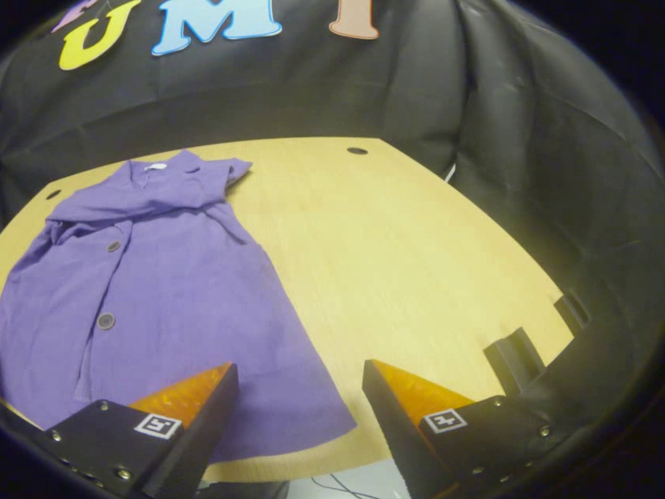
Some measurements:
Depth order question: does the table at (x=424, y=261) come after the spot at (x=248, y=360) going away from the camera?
yes
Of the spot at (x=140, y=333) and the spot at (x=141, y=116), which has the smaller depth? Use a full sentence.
Between the spot at (x=140, y=333) and the spot at (x=141, y=116), the one that comes first in depth is the spot at (x=140, y=333).
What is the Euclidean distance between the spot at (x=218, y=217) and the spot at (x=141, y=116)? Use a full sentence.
The distance separating the spot at (x=218, y=217) and the spot at (x=141, y=116) is roughly 21.1 inches.
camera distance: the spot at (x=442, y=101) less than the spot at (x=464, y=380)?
no
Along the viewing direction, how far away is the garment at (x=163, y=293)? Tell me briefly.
The depth of the garment at (x=163, y=293) is 8.6 inches.
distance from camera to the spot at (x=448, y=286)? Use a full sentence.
The estimated depth of the spot at (x=448, y=286) from the camera is 11.7 inches.
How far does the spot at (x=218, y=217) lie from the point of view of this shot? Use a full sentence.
From the viewpoint of this photo, the spot at (x=218, y=217) is 12.1 inches away.
